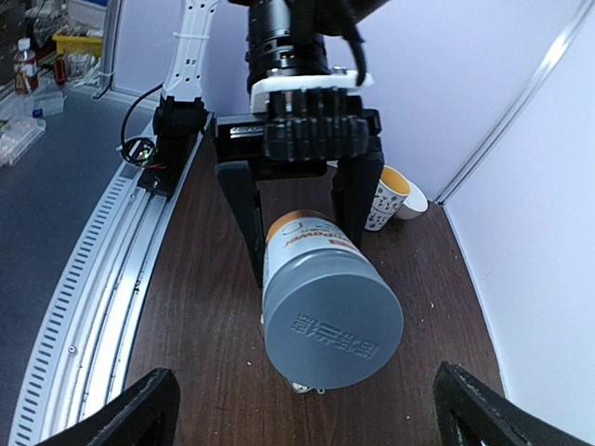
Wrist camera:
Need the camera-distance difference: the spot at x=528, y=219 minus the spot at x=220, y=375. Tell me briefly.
The difference in camera distance, the spot at x=528, y=219 minus the spot at x=220, y=375, is 10.1 inches.

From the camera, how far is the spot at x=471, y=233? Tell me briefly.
In this image, the depth of the spot at x=471, y=233 is roughly 31.2 inches.

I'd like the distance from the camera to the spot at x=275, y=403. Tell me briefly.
The spot at x=275, y=403 is at a depth of 14.4 inches.

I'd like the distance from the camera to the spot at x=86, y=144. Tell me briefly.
The spot at x=86, y=144 appears at a camera distance of 20.1 inches.

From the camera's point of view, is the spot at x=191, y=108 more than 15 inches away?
Yes.

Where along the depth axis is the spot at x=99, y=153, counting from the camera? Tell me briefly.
The depth of the spot at x=99, y=153 is 20.1 inches.

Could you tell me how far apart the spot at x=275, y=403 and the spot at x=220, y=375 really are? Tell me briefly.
From the spot at x=275, y=403 to the spot at x=220, y=375 it is 3.2 inches.

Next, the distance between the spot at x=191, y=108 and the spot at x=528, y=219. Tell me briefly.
The straight-line distance between the spot at x=191, y=108 and the spot at x=528, y=219 is 30.0 inches.

